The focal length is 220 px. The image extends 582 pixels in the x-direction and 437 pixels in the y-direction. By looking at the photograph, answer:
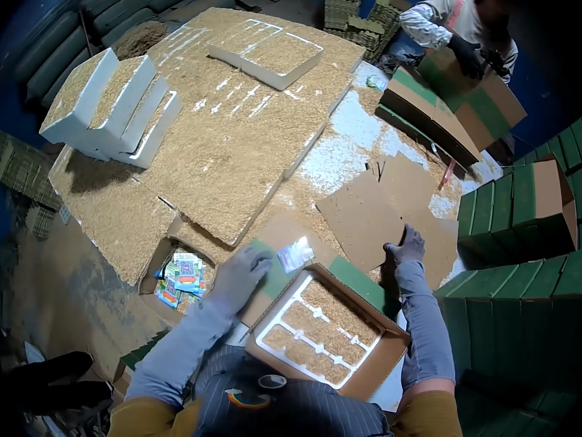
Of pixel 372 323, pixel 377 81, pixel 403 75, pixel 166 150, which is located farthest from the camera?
pixel 377 81

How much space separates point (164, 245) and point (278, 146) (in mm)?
382

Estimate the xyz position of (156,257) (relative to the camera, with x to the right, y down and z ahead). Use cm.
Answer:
(-31.3, 9.3, 44.8)

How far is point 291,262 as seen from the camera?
1.753 feet

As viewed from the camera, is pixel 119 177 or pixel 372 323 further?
pixel 119 177

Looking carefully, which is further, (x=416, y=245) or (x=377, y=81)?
(x=377, y=81)

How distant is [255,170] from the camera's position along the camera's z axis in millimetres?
559

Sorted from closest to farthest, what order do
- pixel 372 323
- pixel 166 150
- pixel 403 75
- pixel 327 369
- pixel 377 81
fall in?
pixel 327 369
pixel 372 323
pixel 166 150
pixel 403 75
pixel 377 81

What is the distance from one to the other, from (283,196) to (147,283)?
17.11 inches

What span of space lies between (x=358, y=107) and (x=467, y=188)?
0.553 meters

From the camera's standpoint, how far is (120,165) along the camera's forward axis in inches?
21.02

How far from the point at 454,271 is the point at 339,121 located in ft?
2.172

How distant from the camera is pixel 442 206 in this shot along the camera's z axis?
665 mm

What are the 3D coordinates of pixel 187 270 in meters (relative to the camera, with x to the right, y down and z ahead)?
(-0.248, 0.126, 0.484)

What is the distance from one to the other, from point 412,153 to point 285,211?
0.511 metres

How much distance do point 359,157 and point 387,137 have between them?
154mm

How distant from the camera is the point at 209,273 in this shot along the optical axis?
19.82 inches

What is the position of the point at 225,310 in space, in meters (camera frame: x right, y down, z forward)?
(-0.107, 0.149, 0.331)

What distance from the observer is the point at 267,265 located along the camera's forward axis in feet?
1.363

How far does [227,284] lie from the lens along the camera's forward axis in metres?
0.351

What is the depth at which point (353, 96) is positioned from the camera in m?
0.732

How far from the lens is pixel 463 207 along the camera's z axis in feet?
2.067

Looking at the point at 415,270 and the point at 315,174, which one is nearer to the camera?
the point at 415,270
